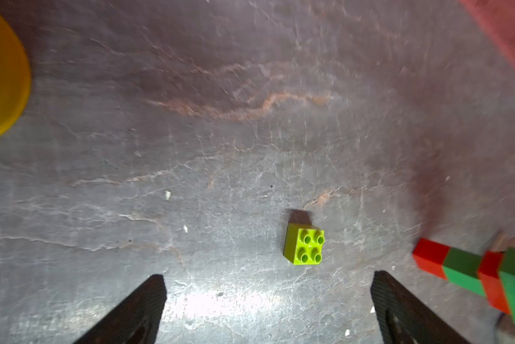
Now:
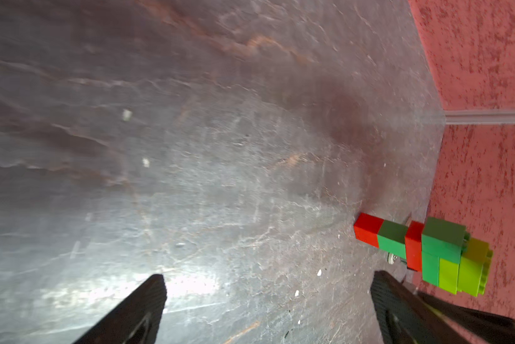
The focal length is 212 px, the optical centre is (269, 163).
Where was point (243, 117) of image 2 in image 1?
[265, 171]
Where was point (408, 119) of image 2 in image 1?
[475, 118]
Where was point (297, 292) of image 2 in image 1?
[347, 331]
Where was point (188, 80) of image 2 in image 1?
[213, 154]
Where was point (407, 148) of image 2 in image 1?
[480, 151]
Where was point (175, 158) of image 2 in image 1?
[209, 220]
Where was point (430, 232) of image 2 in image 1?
[511, 269]
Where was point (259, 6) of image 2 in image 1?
[269, 69]
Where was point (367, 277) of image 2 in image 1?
[442, 310]
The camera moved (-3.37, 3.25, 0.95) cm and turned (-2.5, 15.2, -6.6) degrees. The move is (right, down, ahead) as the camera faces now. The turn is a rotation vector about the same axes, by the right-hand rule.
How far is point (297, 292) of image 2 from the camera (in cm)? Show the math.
In image 1: (347, 331)
Lens distortion: small, but non-square pixels can throw off triangulation
Depth ≈ 26.8 cm
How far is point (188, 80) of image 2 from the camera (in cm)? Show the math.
In image 1: (213, 154)
Lens distortion: small, but non-square pixels can throw off triangulation
Depth ≈ 15.0 cm
